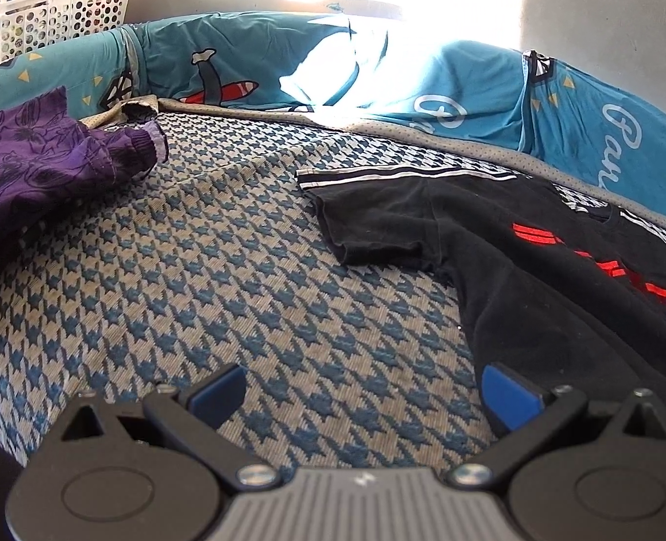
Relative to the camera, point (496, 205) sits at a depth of thirty-two centimetres.
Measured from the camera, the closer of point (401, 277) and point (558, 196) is point (401, 277).
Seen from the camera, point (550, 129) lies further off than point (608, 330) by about twenty-two centimetres.
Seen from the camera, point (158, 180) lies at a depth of thirty-five centimetres.
